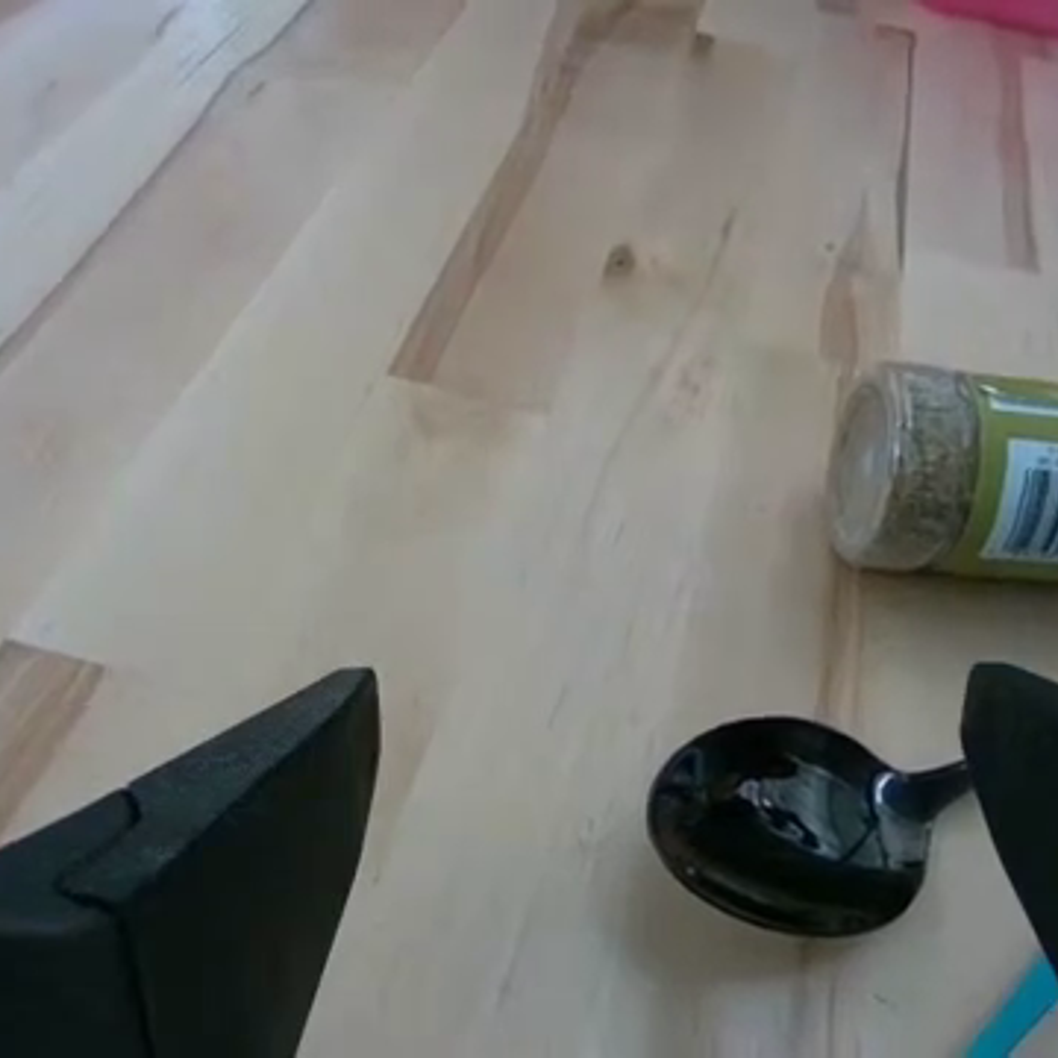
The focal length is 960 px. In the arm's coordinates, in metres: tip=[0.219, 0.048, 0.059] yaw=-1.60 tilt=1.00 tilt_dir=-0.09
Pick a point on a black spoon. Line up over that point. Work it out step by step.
Black spoon: at (783, 830)
Spot straight below the gripper: (606, 902)
Offset right in the picture ~ 0.026 m
Offset up in the picture ~ 0.005 m
Picture right, in the arm's axes = (cos(yaw), sin(yaw)) = (cos(-1.60), sin(-1.60)) = (-0.029, -1.000)
Picture up, in the arm's axes = (-sin(yaw), cos(yaw)) = (1.000, -0.029)
Move = offset right * picture right + offset up * picture up = 0.026 * (-0.029, -1.000) + 0.005 * (1.000, -0.029) = (0.004, -0.026) m
Goal = tip + move = (0.219, 0.048) + (0.004, -0.026) = (0.223, 0.022) m
Length of the move = sqrt(0.004**2 + (-0.026)**2) = 0.026 m
Already lined up (within 0.02 m)? 0.026 >= 0.02, so no
